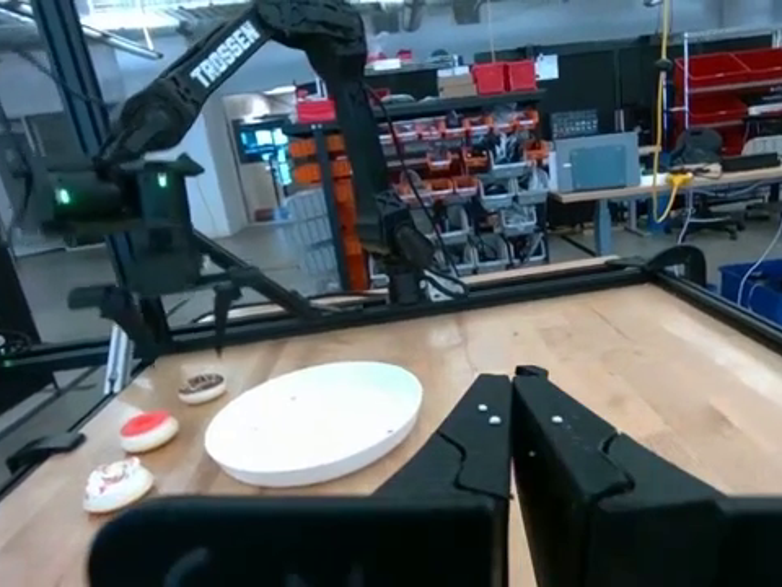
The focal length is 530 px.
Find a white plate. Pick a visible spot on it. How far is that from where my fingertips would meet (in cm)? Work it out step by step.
Where the fingertips would meet: at (507, 384), depth ≈ 10.9 cm
White plate: at (318, 423), depth ≈ 48.8 cm
Ahead = object depth − fingertip depth = 48.8 − 10.9 = 37.9 cm
Right of the fingertips ≈ -13.8 cm
Down from the fingertips ≈ 10.0 cm
Distance = √(ahead² + right² + down²) = √(37.9² + (-13.8)² + 10.0²) = 41.6 cm
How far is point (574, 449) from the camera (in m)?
0.070
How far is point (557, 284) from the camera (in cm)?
77.0
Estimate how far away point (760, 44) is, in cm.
369.7
